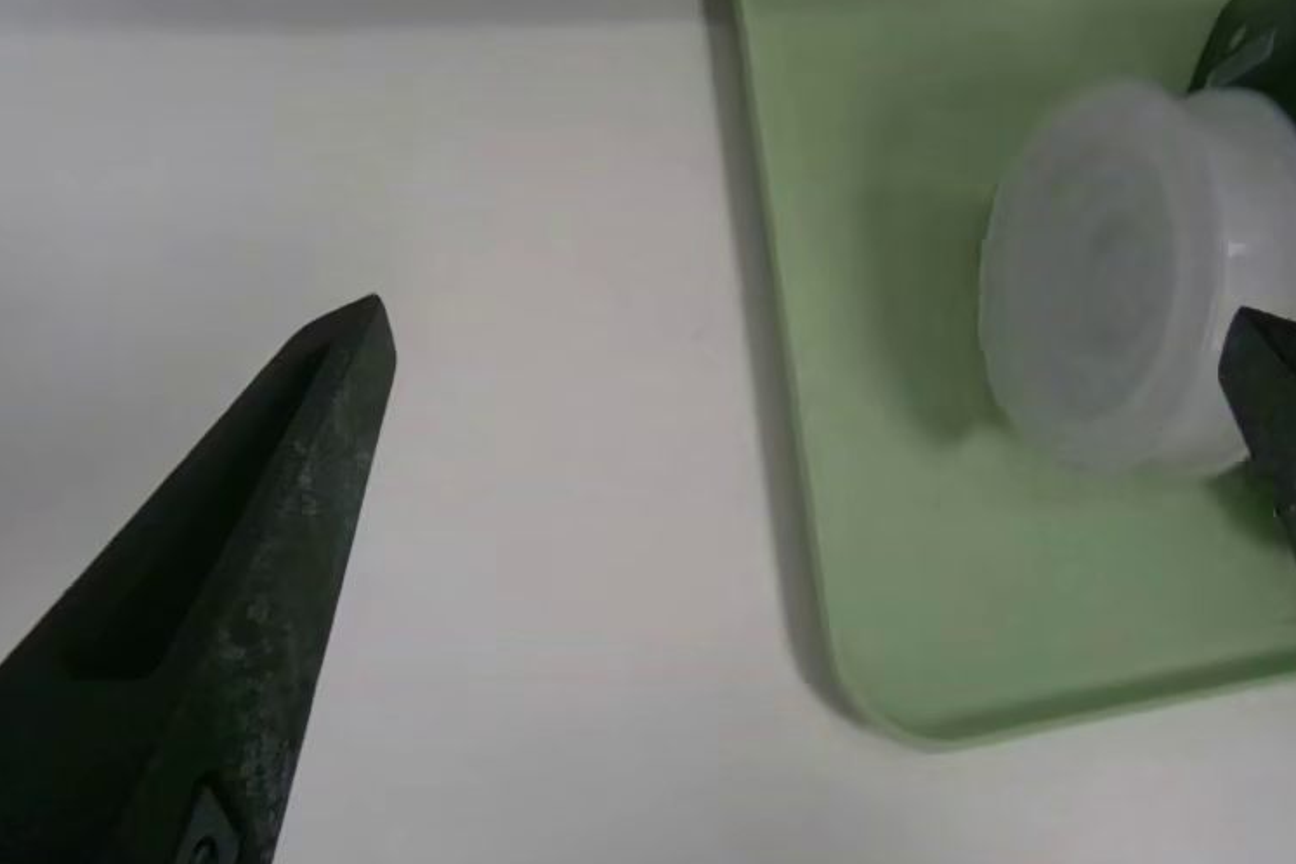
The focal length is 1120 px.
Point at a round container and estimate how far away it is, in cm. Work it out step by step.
Position in the image: (1161, 228)
Edges: (1151, 466), (1167, 94)
Apparent size = √((1167 − 1151)² + (466 − 94)²) = 372 px
True size ≈ 9.1 cm
Distance from the camera = focal length × true size ÷ apparent size = 1120 × 9.1 ÷ 372 = 27.4 cm
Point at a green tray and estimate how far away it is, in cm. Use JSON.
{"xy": [1045, 595], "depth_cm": 33.7}
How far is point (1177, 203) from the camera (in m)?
0.266
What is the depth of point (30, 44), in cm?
29.5
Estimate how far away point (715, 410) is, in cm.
32.3
